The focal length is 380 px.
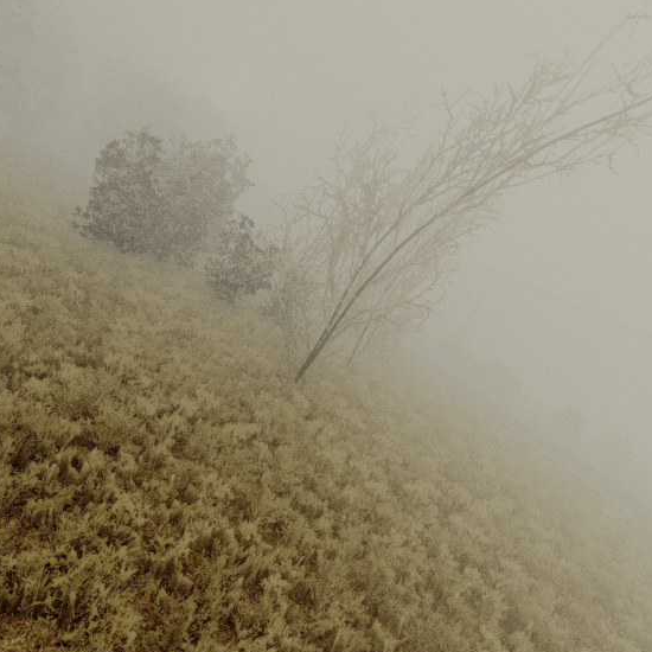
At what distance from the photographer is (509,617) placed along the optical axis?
6611 mm

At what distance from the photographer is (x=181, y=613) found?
3.58 metres

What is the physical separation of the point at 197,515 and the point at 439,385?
21372mm

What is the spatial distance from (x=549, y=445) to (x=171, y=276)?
79.7 ft

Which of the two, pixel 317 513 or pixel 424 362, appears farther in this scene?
pixel 424 362

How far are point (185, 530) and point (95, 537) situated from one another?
0.95 m

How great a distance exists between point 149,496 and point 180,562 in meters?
1.24

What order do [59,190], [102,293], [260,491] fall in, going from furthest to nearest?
[59,190]
[102,293]
[260,491]

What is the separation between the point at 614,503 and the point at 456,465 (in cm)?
1251

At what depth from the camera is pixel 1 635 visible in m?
3.11

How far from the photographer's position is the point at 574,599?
7.78 meters

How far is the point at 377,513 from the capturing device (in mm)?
7358

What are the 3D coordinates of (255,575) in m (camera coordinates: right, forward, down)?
(-0.90, 4.73, 3.15)

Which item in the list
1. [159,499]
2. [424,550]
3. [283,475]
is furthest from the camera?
[424,550]

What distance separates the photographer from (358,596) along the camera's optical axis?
5184mm

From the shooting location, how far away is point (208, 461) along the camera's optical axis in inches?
247

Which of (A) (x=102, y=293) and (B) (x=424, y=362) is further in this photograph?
(B) (x=424, y=362)

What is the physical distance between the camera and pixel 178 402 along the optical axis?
7058 millimetres

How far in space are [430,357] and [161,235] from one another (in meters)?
32.0

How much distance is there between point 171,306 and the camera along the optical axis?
40.3ft

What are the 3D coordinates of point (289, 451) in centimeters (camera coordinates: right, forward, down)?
(-72, 737, 245)

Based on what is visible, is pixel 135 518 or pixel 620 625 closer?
pixel 135 518
